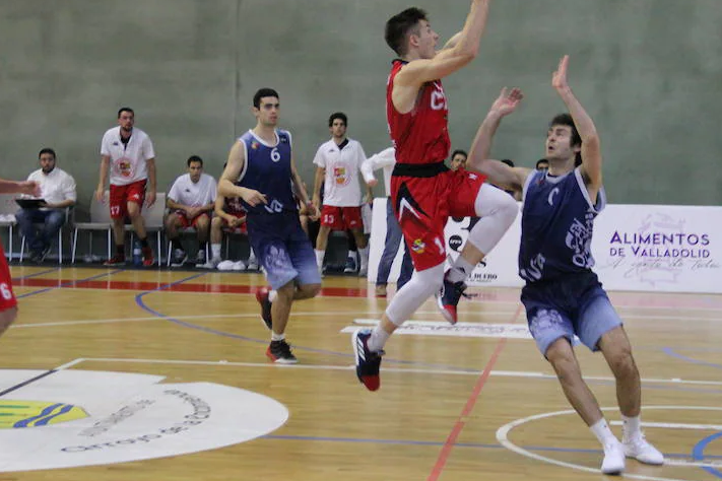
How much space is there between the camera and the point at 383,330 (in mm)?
6454

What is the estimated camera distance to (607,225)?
14.3m

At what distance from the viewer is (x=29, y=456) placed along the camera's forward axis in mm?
5737

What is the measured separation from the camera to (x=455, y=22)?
1713cm

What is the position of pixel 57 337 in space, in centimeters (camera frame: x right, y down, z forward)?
(-265, 85, 989)

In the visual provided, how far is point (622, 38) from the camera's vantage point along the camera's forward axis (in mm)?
16759

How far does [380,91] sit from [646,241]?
512 centimetres

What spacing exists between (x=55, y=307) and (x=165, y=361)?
372 cm

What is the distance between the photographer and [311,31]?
17.6 metres

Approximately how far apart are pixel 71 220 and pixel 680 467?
44.5 feet

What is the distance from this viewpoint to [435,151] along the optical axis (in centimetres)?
639

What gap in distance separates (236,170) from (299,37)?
9437mm

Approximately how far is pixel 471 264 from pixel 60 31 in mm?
13206

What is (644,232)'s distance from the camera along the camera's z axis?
46.9ft

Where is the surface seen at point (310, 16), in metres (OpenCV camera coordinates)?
(-0.79, -3.49, 17.56)

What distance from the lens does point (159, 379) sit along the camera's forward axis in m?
7.90

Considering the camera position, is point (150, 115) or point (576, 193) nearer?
point (576, 193)

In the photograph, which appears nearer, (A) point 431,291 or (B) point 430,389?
(A) point 431,291

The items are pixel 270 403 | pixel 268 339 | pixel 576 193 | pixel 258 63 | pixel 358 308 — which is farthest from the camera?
pixel 258 63

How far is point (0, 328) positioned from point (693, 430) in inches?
158

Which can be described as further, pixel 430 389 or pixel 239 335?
pixel 239 335

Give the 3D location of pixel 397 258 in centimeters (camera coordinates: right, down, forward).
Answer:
(48, 23, 1485)

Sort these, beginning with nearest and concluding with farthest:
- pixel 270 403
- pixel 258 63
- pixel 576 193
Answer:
pixel 576 193 < pixel 270 403 < pixel 258 63
